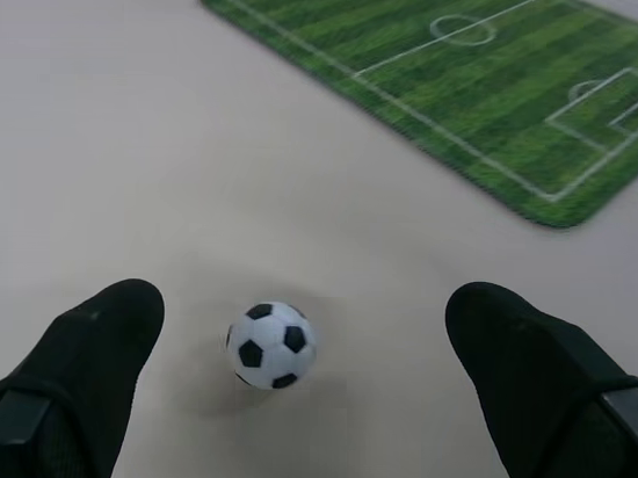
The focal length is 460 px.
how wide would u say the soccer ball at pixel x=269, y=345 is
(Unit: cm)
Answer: Approx. 2.1 centimetres
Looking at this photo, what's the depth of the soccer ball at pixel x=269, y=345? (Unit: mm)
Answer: Approx. 104 millimetres
